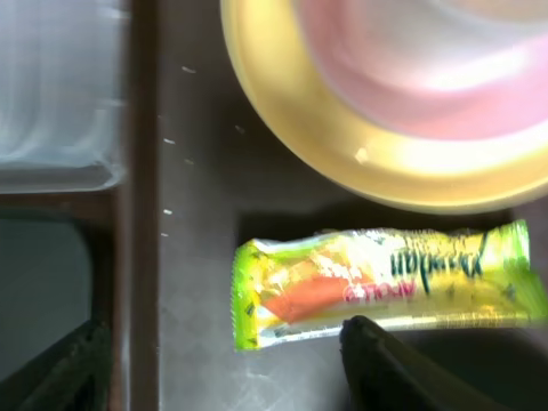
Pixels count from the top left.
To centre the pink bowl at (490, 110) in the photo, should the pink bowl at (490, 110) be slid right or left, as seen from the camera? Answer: left
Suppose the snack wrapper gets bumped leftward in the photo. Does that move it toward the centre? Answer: yes
